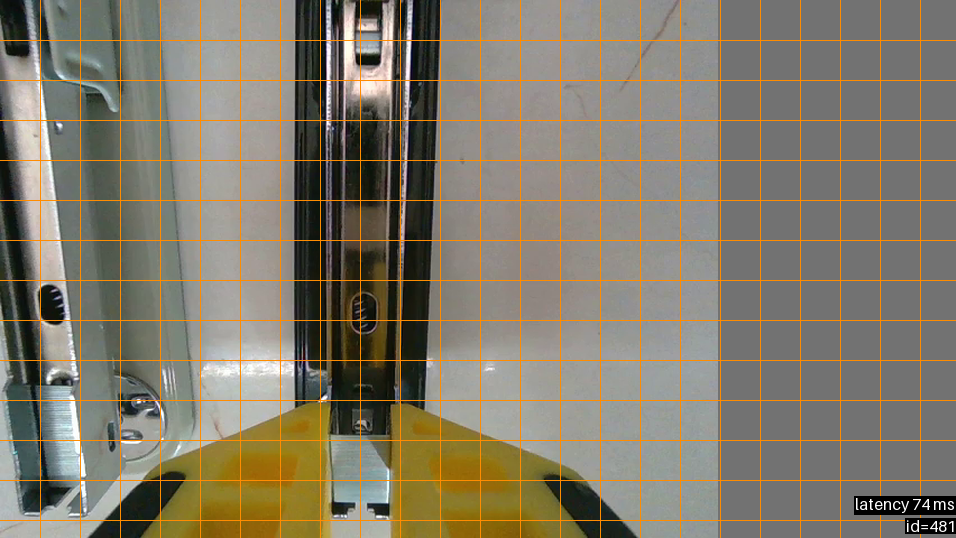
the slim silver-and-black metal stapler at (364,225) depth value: 4 in.
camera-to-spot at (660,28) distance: 4 in.
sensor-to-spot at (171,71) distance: 4 in.
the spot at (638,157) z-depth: 4 in.
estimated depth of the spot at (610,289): 5 in.
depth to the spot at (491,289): 5 in.
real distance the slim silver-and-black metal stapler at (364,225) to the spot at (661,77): 3 in.
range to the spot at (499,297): 5 in.
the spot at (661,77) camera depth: 4 in.
